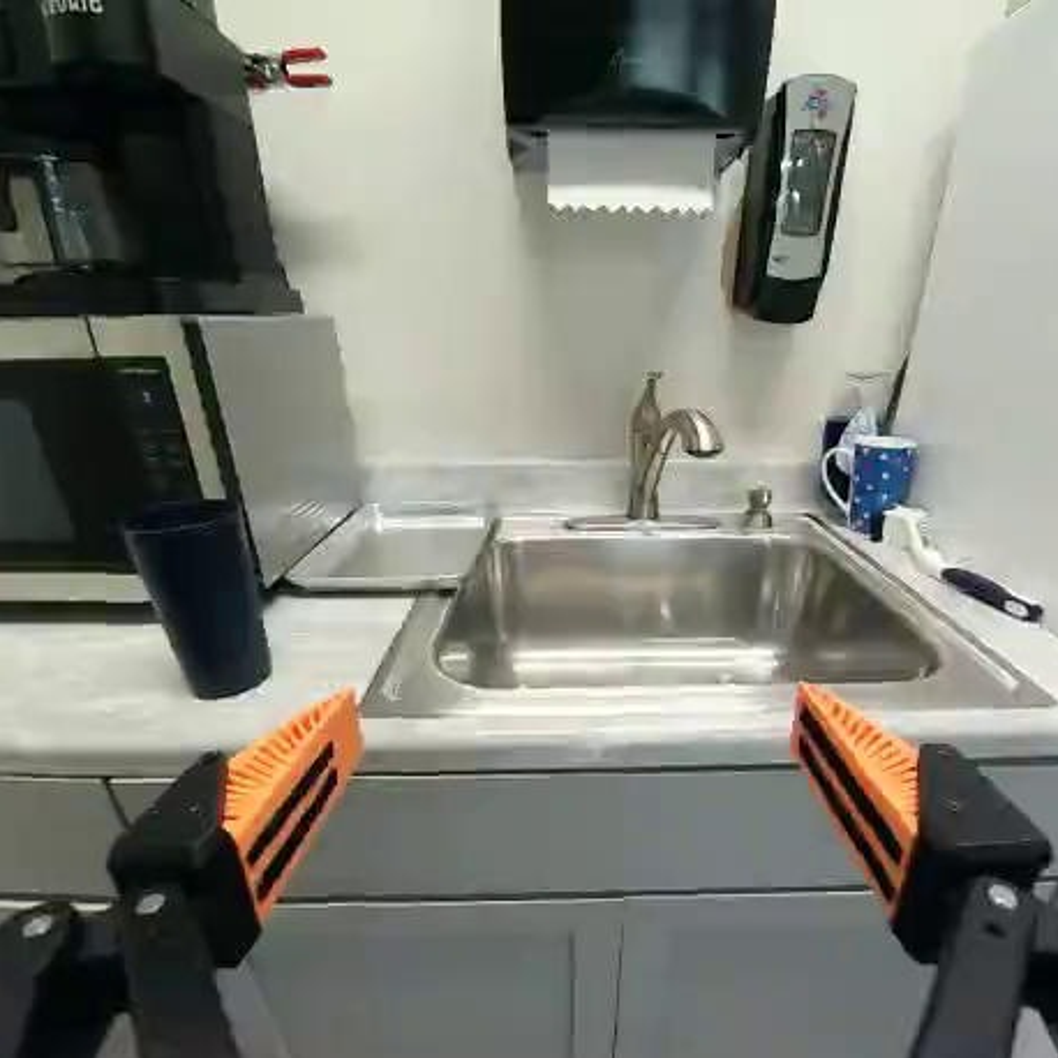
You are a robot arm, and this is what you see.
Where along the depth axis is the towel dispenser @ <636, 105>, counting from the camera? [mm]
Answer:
Approximately 603 millimetres.
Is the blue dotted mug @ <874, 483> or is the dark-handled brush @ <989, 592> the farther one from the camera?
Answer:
The blue dotted mug, it's more distant.
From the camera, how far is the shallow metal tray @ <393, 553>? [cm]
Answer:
81 centimetres from the camera.
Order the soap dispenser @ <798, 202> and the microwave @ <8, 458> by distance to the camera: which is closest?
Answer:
The microwave is nearer the lens.
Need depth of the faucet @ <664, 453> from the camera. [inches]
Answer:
It's 33 inches away.
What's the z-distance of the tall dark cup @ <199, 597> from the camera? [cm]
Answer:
47 centimetres from the camera.
